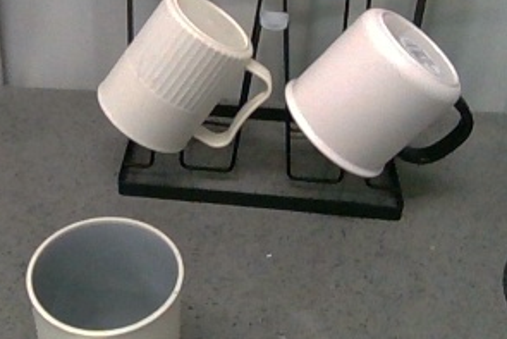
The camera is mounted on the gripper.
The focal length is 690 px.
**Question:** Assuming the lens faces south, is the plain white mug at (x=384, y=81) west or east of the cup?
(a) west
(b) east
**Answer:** a

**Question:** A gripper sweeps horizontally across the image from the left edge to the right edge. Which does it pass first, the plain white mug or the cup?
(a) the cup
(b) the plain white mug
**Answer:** a

